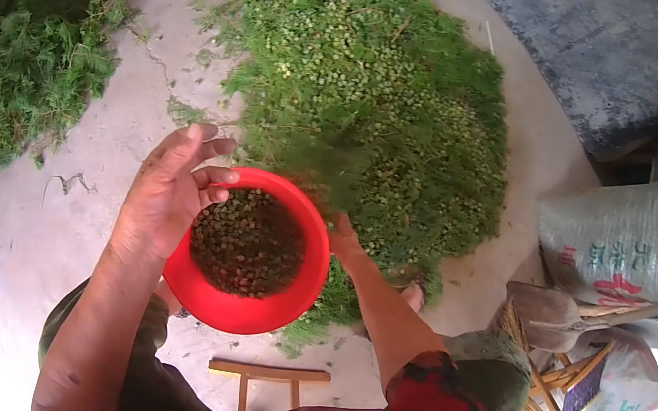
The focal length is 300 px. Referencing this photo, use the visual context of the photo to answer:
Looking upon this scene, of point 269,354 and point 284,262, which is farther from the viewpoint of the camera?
point 269,354

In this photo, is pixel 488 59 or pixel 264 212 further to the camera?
pixel 488 59

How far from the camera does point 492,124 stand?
0.87 meters

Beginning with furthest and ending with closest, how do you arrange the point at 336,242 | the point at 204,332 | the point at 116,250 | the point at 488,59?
the point at 488,59 > the point at 204,332 > the point at 336,242 > the point at 116,250

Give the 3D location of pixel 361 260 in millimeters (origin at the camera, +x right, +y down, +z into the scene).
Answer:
(57, 95, 518)

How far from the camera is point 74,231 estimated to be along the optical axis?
2.025 feet

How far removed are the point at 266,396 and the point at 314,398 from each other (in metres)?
0.14

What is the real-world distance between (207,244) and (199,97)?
396mm

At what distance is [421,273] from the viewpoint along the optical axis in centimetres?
78.1

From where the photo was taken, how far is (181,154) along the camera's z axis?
229mm

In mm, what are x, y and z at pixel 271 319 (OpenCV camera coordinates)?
(-93, 191, 473)

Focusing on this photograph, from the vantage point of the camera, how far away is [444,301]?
0.83 meters

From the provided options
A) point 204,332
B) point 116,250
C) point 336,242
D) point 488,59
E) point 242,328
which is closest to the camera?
point 116,250

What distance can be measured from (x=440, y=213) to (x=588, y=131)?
1014mm

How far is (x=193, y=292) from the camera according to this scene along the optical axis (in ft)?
1.63

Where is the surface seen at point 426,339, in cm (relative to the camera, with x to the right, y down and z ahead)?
(13.1, 18.0, 36.4)

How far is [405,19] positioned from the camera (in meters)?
0.73

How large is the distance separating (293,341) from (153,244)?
58.3cm

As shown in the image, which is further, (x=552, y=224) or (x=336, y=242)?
(x=552, y=224)

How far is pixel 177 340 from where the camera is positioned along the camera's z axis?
25.87 inches

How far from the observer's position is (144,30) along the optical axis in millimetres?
659

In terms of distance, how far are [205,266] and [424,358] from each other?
0.43 metres

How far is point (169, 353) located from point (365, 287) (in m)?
0.57
